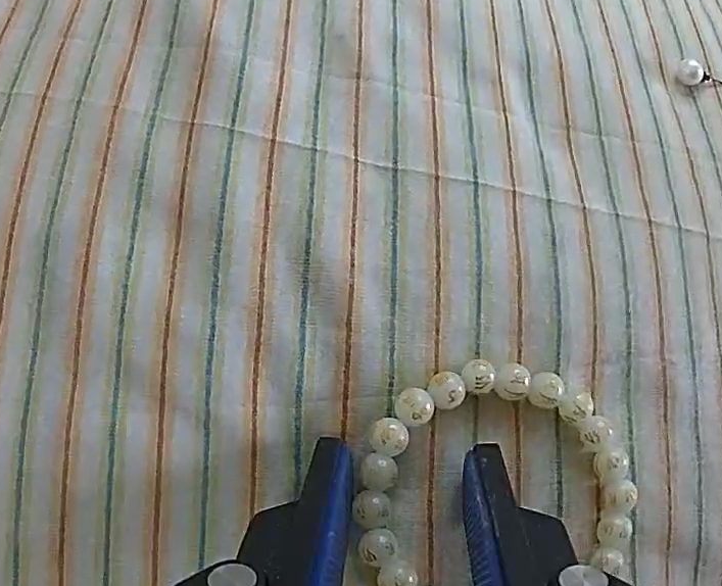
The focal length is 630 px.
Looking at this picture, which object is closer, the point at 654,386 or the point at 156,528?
the point at 156,528

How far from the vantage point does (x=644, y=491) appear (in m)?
0.122

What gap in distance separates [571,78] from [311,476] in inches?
4.71

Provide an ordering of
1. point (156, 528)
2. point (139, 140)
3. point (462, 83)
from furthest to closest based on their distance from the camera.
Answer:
point (462, 83) → point (139, 140) → point (156, 528)

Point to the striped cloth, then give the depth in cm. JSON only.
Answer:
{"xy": [94, 166], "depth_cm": 12.2}

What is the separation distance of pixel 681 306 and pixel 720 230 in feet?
0.093

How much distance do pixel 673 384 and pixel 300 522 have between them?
0.299 ft

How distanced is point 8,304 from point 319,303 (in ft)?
0.206

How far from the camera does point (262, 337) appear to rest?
0.118m

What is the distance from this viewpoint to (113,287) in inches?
4.55

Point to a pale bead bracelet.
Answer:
(509, 385)

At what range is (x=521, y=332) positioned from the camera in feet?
0.420

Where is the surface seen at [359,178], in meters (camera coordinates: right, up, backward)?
(0.000, 0.024, -0.132)

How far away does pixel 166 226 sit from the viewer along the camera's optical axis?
0.121 meters

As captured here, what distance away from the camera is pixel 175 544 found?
4.09 inches

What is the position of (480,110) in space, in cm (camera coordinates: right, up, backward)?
(2.8, 4.4, -14.4)

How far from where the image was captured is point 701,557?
11.9 centimetres

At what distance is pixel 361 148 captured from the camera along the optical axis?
0.441 ft

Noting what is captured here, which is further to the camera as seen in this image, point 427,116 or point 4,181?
point 427,116
